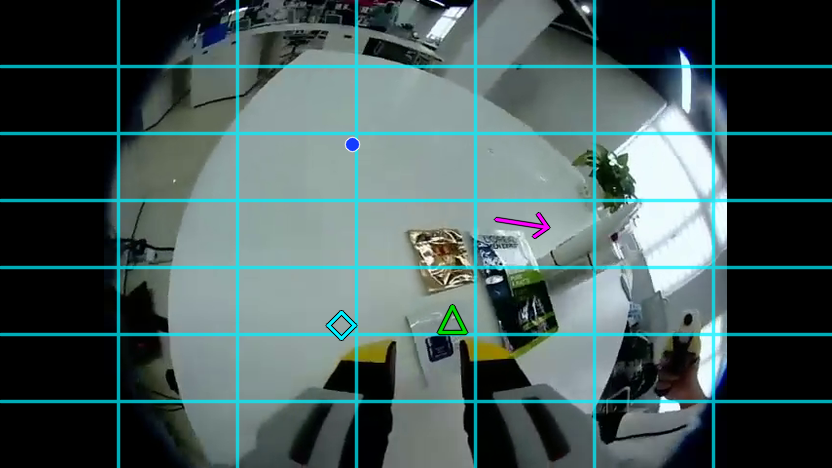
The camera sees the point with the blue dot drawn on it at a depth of 22.4 cm.
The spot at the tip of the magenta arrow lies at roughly 36.3 cm from the camera.
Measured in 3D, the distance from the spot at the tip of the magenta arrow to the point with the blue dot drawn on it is 37.7 cm.
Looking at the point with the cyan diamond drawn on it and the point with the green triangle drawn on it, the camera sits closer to the point with the cyan diamond drawn on it.
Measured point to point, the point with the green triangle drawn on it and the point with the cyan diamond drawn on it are 9.6 cm apart.
